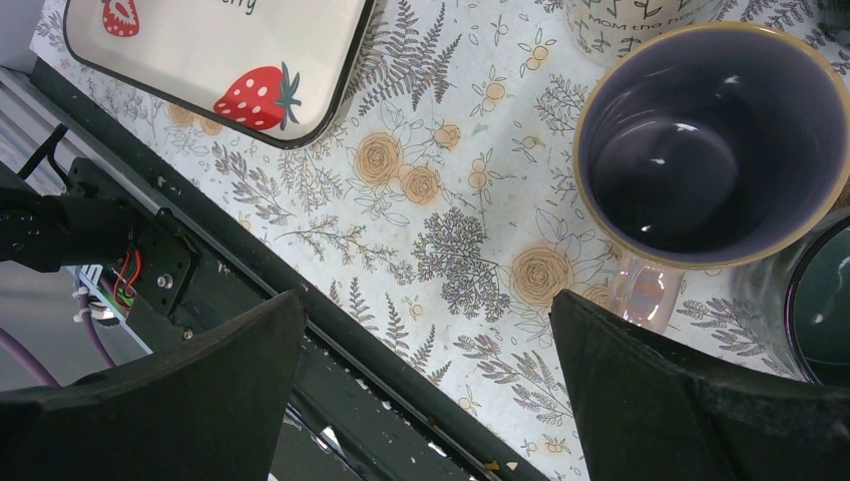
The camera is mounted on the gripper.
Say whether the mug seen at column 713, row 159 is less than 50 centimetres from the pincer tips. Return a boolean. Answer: True
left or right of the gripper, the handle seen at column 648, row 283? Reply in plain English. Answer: Right, no doubt.
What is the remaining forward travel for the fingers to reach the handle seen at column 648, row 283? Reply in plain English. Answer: 6.7 centimetres ahead.
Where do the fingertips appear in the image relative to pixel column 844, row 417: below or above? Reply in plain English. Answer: The fingertips appear above pixel column 844, row 417 in the image.
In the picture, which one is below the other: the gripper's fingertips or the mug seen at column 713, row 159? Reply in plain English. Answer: The gripper's fingertips appear below the mug seen at column 713, row 159 in the picture.
